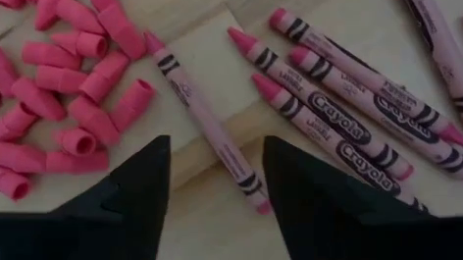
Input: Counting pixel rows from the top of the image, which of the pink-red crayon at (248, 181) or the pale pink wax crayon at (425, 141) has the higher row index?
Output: The pink-red crayon.
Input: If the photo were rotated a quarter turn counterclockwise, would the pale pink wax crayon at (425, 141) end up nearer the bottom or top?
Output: Top.
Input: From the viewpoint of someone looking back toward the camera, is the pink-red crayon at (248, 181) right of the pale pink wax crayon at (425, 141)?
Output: Yes.
